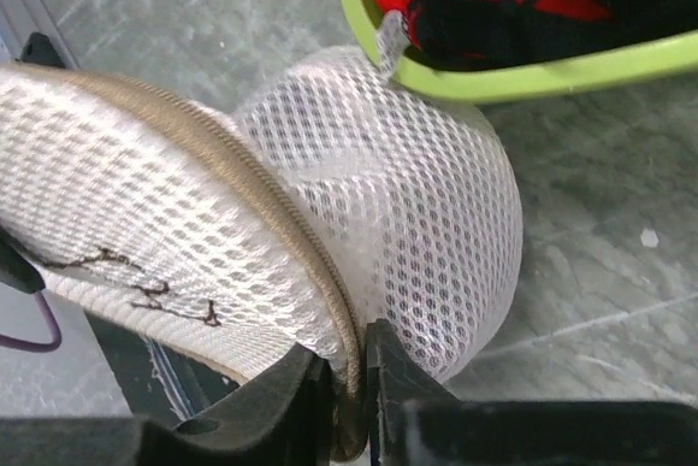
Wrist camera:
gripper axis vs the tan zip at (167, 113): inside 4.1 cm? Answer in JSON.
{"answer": false}
